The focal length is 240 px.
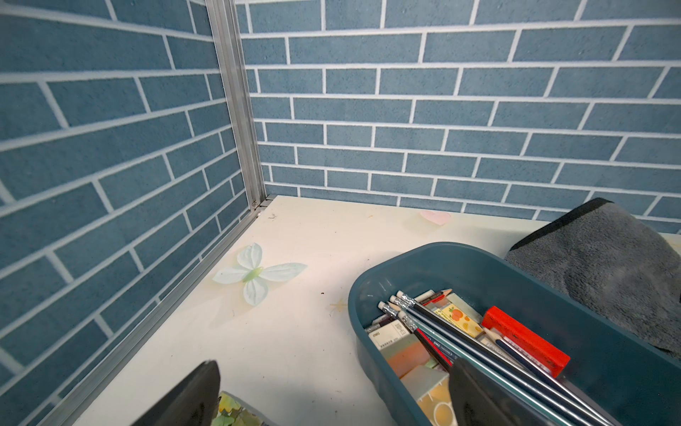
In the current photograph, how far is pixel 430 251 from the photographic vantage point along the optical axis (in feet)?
0.822

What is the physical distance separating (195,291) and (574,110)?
58.0 cm

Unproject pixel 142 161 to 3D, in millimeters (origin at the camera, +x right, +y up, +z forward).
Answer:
(-230, 74, 288)

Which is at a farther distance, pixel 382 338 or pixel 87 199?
pixel 87 199

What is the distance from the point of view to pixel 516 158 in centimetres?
39.3

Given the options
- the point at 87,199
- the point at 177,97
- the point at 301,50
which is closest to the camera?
the point at 87,199

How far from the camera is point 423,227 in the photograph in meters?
0.401

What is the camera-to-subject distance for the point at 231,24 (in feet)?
1.194

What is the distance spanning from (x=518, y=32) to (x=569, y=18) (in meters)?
0.056

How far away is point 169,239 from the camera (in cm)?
33.4

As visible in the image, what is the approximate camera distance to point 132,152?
27.6 cm

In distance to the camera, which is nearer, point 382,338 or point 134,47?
point 382,338

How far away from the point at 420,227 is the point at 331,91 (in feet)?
0.842

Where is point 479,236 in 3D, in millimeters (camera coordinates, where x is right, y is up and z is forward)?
(233, -15, 380)

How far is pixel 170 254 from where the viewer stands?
336mm

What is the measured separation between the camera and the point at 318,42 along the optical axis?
1.172 feet

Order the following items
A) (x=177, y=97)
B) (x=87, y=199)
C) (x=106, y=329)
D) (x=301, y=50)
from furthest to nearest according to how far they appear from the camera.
1. (x=301, y=50)
2. (x=177, y=97)
3. (x=106, y=329)
4. (x=87, y=199)

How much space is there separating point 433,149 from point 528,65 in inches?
6.00

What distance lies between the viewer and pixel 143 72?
28.2 cm

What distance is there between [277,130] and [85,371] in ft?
1.274

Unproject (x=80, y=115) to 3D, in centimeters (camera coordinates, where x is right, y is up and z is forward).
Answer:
(-24.0, 10.0, 22.6)

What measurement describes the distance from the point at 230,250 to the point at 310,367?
0.722ft

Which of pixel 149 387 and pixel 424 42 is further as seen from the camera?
pixel 424 42
